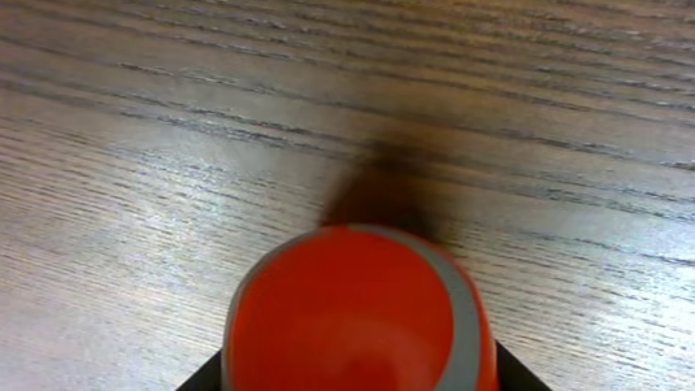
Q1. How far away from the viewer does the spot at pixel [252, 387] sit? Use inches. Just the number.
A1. 2.4

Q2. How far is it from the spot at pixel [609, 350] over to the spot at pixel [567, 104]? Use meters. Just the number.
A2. 0.065

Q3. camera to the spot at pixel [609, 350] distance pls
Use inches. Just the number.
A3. 3.9

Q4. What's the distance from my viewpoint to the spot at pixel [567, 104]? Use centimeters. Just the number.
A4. 7.5

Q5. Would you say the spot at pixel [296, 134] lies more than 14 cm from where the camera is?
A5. no

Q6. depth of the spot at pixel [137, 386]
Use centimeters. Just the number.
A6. 16.9

